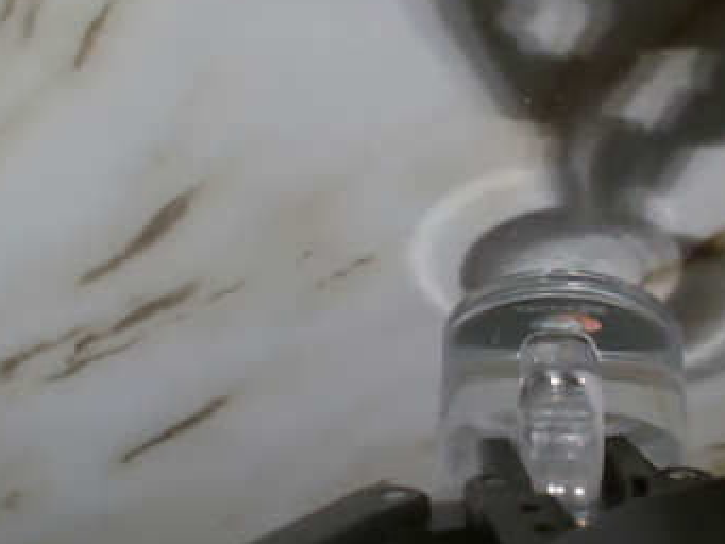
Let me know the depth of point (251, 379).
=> approx. 0.390 m
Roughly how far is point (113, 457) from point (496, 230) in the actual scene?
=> approx. 0.238 m
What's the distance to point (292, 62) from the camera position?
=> approx. 0.259 m
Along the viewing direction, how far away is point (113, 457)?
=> approx. 0.453 m
